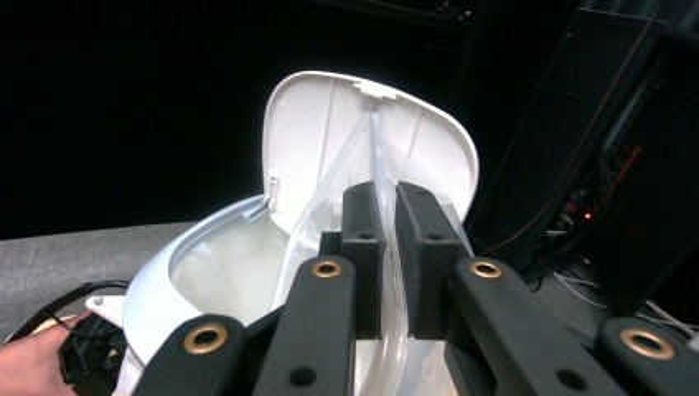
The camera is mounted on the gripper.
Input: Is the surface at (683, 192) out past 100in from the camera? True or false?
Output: False
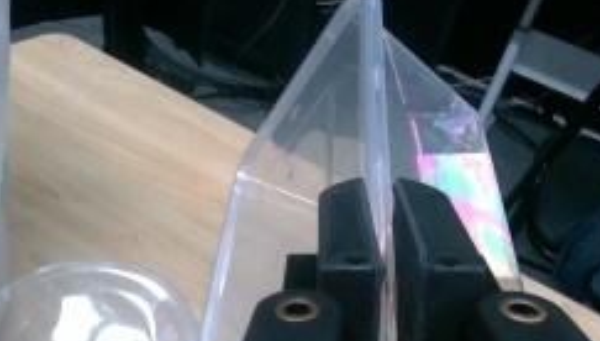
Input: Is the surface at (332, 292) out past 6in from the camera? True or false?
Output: False
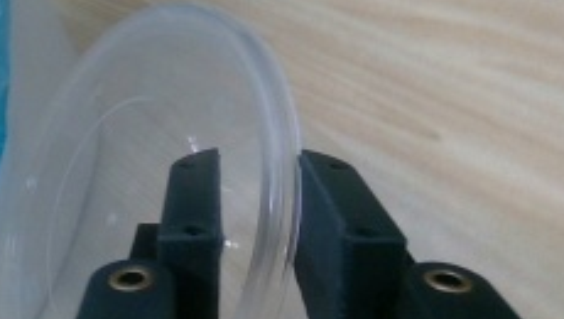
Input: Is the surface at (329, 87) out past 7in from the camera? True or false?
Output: True
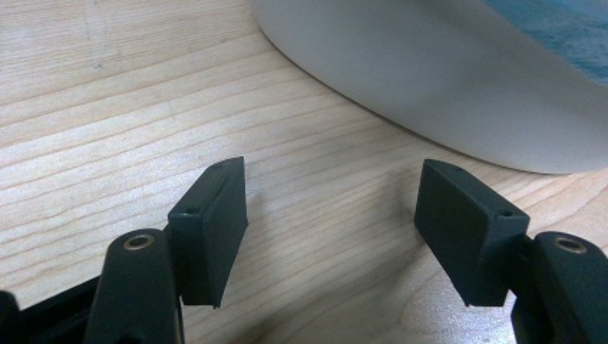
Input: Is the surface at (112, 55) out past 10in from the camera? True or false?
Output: False
